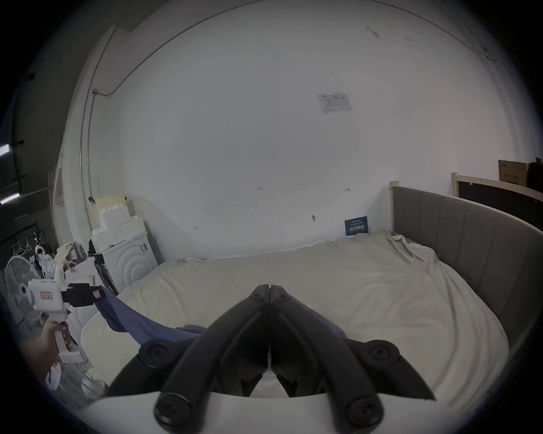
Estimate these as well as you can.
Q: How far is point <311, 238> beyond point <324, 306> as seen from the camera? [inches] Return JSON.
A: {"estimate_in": 25.2}
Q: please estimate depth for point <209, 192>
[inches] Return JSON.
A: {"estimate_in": 47.4}
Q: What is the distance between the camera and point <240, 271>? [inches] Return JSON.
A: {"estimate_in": 36.8}
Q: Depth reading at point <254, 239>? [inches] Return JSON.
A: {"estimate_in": 48.3}
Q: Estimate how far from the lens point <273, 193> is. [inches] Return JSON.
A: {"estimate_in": 44.2}
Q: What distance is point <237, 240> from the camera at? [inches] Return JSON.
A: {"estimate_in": 49.2}
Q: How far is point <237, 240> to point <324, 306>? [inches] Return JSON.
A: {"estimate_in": 34.9}
